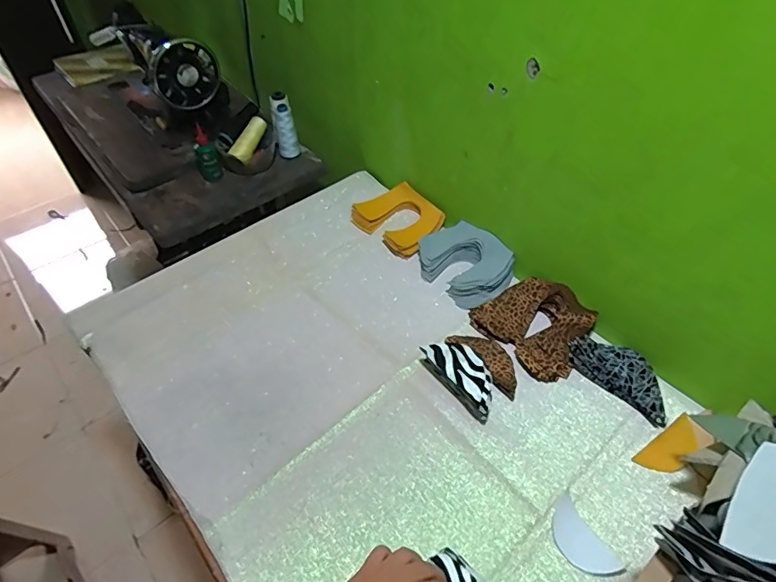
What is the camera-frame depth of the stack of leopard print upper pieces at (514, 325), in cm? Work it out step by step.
Edge pixels: (481, 304), (567, 377)
Physical size parallel to the image plane ≈ 17.2 cm
Apparent size = sqrt((567 - 481)^2 + (377 - 304)^2) = 113 px
Focal length ≈ 490 px
Depth = focal length * physical size / apparent size = 490 * 17.2 / 113 = 74.6 cm
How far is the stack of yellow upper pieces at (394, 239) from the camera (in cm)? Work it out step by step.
Edge pixels: (355, 203), (416, 252)
Physical size parallel to the image plane ≈ 15.0 cm
Apparent size = sqrt((416 - 355)^2 + (252 - 203)^2) = 78 px
Depth = focal length * physical size / apparent size = 490 * 15.0 / 78 = 94.2 cm
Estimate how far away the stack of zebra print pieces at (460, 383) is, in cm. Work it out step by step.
Edge pixels: (420, 347), (488, 416)
Physical size parallel to the image plane ≈ 13.6 cm
Apparent size = sqrt((488 - 420)^2 + (416 - 347)^2) = 97 px
Depth = focal length * physical size / apparent size = 490 * 13.6 / 97 = 68.7 cm
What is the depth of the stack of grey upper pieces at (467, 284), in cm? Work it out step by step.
Edge pixels: (425, 236), (498, 294)
Physical size parallel to the image plane ≈ 16.1 cm
Apparent size = sqrt((498 - 425)^2 + (294 - 236)^2) = 93 px
Depth = focal length * physical size / apparent size = 490 * 16.1 / 93 = 84.8 cm
